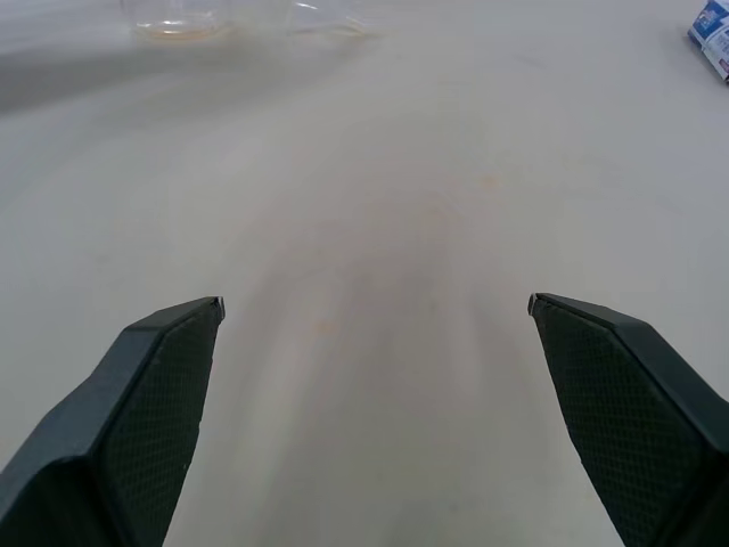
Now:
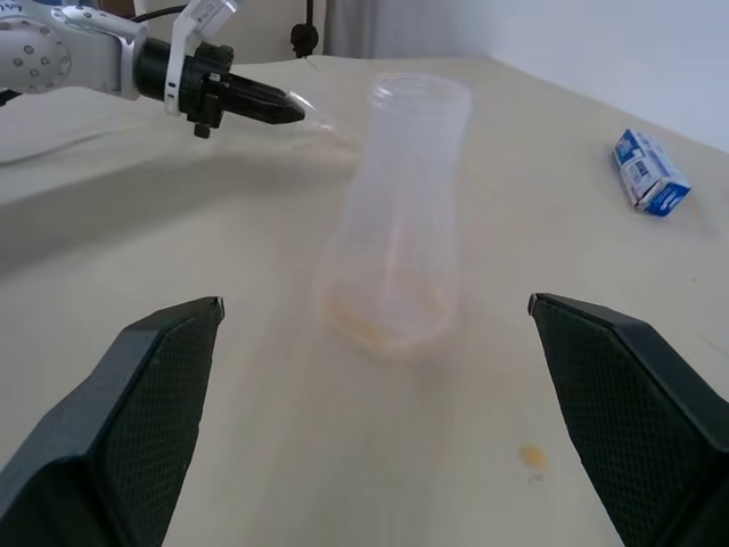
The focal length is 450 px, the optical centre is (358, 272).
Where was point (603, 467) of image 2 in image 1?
on the gripper
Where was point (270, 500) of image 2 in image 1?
[293, 390]
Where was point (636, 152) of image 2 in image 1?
[724, 20]
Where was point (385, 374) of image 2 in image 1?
[431, 255]
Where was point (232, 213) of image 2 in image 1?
[244, 101]
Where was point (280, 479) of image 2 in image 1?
[305, 367]
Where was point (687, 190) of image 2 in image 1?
out of view
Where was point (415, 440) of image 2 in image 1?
[473, 325]
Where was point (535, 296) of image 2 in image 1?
on the gripper
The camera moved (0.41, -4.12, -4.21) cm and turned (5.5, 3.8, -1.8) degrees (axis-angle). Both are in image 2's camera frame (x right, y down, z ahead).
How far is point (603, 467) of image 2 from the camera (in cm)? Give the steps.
Match in image 1: it moves with the camera, so can't triangulate
Depth by eye ≈ 7.5 cm
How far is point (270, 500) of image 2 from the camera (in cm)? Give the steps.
Match in image 1: (293, 390)
Lens distortion: small
Corrected for the turn = (293, 390) rotated by (-5.5, -3.8, 1.8) degrees = (255, 437)
Parallax in y = 437 - 500 = -63 px
Pixels from centre = 437 - 272 = 165 px
Depth = (focal length * move down - pixels from centre * move ahead) / parallax = (450 * (-4.12) - 165 * (-4.21)) / (-63) = (-1854 - (-694.65)) / (-63) = -1159.35 / (-63) = 18.4 cm
